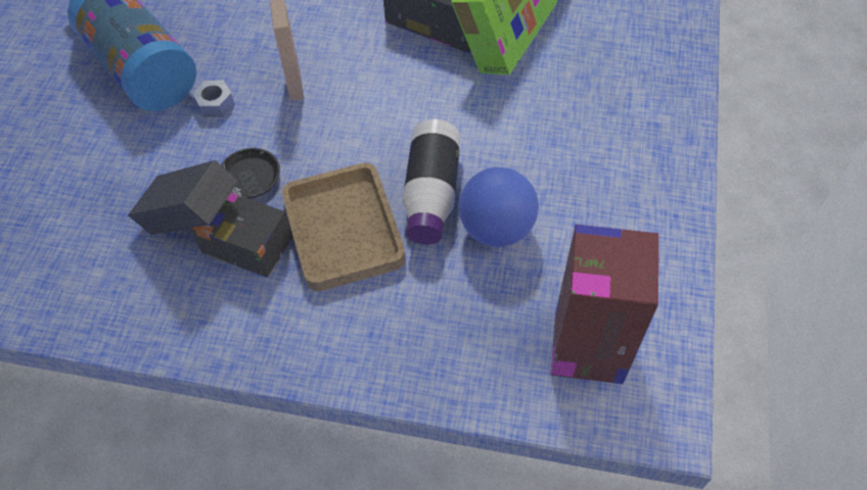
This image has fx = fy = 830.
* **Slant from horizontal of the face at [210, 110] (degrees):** 88°
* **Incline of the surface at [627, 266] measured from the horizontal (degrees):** 0°
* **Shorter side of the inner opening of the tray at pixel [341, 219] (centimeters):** 7.6 cm
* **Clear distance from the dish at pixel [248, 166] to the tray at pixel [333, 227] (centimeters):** 1.3 cm
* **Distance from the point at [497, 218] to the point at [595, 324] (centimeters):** 13.6 cm
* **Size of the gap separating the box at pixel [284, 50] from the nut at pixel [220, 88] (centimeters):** 5.3 cm
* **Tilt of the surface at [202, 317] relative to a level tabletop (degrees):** 0°
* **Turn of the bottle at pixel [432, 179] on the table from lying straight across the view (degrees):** 84°
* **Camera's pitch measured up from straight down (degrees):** 32°
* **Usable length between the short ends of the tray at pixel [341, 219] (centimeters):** 9.7 cm
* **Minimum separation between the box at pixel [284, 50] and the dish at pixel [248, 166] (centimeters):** 6.8 cm
